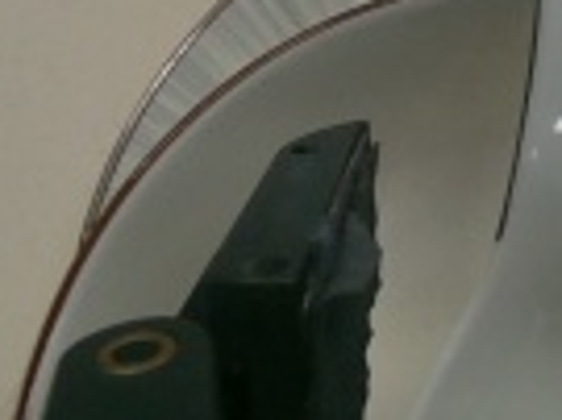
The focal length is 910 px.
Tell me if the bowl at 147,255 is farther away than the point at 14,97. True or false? false
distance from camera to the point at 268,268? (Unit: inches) Looks like 3.0 in.
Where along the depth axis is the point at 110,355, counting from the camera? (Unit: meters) Estimated at 0.072 m.
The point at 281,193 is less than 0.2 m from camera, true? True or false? true
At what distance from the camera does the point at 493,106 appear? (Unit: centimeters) I'd estimate 12.5 cm.
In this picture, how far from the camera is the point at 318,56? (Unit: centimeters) That's 11.7 cm.
